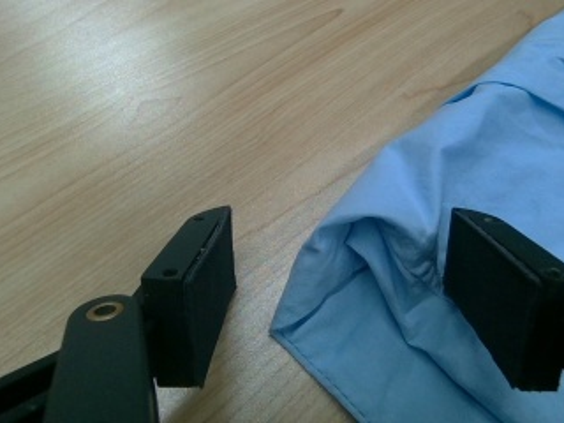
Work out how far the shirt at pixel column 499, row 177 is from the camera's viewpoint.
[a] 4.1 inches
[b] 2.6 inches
a

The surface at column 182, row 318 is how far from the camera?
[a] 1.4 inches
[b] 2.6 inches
b

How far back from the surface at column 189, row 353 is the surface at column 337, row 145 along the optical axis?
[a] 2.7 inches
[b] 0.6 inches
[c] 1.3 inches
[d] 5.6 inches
a

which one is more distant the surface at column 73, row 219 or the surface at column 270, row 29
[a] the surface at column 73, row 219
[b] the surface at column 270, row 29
b

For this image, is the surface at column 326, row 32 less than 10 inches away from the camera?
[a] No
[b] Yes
b

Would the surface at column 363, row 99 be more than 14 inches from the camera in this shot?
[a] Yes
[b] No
b

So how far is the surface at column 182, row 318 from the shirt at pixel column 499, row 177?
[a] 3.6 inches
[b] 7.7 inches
a

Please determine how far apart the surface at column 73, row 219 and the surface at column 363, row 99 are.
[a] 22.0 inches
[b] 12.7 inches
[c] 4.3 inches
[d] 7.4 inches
c

